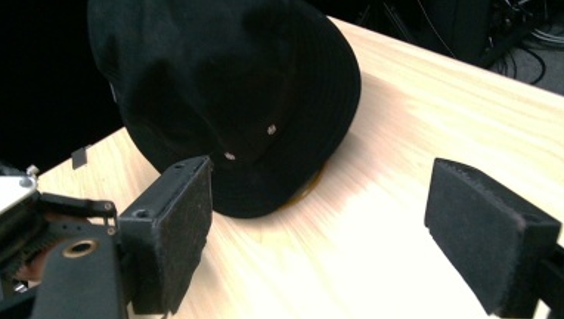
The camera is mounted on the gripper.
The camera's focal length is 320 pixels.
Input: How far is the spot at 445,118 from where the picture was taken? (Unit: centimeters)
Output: 36.5 cm.
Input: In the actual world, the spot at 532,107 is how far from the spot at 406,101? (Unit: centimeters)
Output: 13.1 cm.
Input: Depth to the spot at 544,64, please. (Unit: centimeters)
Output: 132.5 cm.
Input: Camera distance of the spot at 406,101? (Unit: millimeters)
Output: 401 mm.
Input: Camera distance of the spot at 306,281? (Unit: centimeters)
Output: 29.2 cm.
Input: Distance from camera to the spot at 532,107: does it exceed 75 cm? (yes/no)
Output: No.
